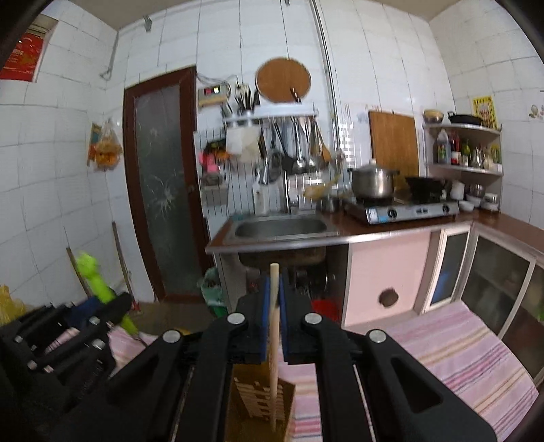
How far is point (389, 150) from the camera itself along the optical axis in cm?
126.8

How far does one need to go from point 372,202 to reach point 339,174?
1.269 ft

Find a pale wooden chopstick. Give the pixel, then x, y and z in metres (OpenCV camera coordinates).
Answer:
[274, 326], at (0.001, 0.057, 0.106)

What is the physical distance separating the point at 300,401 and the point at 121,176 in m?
1.76

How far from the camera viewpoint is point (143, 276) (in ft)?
5.06

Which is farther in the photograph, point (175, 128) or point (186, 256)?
point (186, 256)

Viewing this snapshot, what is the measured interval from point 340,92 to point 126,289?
2311 millimetres

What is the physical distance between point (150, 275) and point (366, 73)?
2387 millimetres

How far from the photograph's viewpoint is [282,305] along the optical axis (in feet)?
0.31

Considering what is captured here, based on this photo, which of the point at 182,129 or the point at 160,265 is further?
the point at 160,265

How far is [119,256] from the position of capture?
1.43 meters

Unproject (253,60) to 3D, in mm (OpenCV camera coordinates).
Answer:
(-129, -1119, 1112)

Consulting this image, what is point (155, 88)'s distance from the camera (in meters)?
1.14

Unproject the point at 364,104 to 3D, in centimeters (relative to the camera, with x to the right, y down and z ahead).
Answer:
(64.9, -84.2, 120.7)

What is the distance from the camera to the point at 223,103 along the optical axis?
1.18 metres

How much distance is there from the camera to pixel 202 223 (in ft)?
4.68

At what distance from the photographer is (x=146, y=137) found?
49.41 inches
